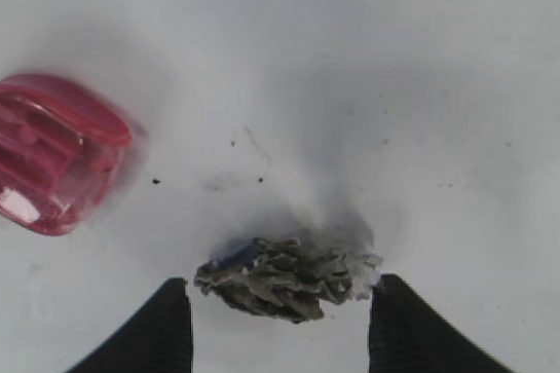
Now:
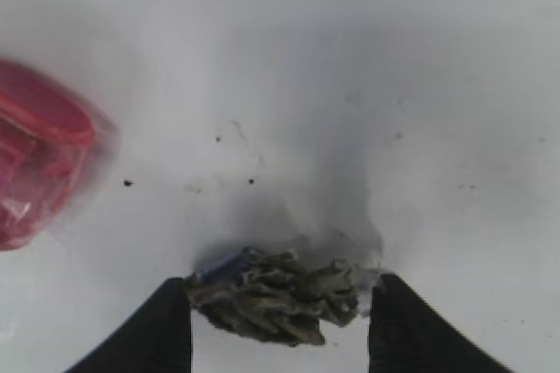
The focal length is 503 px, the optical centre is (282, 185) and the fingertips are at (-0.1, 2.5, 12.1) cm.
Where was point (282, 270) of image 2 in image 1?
[287, 254]
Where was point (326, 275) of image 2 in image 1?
[324, 262]
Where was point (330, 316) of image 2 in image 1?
[328, 295]
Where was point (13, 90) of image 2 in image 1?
[66, 99]
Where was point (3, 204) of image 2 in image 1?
[53, 198]
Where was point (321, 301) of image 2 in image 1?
[320, 281]
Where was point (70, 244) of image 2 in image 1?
[104, 234]
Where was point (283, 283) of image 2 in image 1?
[287, 266]
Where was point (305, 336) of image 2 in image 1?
[307, 311]
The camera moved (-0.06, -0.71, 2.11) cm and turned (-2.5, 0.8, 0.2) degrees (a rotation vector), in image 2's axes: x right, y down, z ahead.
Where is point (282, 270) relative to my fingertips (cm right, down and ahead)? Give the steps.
Match in image 1: (287, 254)
Lens distortion: small
Without the rotation = (287, 254) rotated by (2.5, -0.8, -0.2) degrees = (280, 232)
Shift in y = 232 - 270 = -38 px
Pixels from centre = 232 - 185 = 47 px
Depth = (focal length * move down - pixels from centre * move ahead) / shift = (503 * (-0.71) - 47 * 2.11) / (-38) = (-357.13 - 99.17) / (-38) = -456.3 / (-38) = 12.0 cm
Right of the camera = (x - centre x) * depth / focal length = (282 - 282) * 12.0 / 503 = 0.0 cm
Down from the camera = (y - centre y) * depth / focal length = (270 - 185) * 12.0 / 503 = 2.0 cm
Offset = (right, down, depth) - fingertips = (0.0, 2.0, 12.0) - (-0.1, 2.5, 12.1) = (0.1, -0.5, -0.1) cm
If I closed now, would that point be between the fingertips? yes
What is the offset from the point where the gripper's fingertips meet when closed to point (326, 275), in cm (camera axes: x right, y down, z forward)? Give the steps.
Match in image 1: (324, 262)
Lens distortion: small
Without the rotation = (324, 262) rotated by (2.5, -0.8, -0.2) degrees = (317, 239)
Shift in y = 239 - 275 = -36 px
Pixels from centre = 239 - 185 = 54 px
Depth = (focal length * move down - pixels from centre * move ahead) / shift = (503 * (-0.71) - 54 * 2.11) / (-36) = (-357.13 - 113.94) / (-36) = -471.07 / (-36) = 13.1 cm
Right of the camera = (x - centre x) * depth / focal length = (326 - 282) * 13.1 / 503 = 1.1 cm
Down from the camera = (y - centre y) * depth / focal length = (275 - 185) * 13.1 / 503 = 2.3 cm
Offset = (right, down, depth) - fingertips = (1.1, 2.3, 13.1) - (-0.1, 2.5, 12.1) = (1.2, -0.2, 1.0) cm
If I closed now, would that point be between the fingertips? maybe
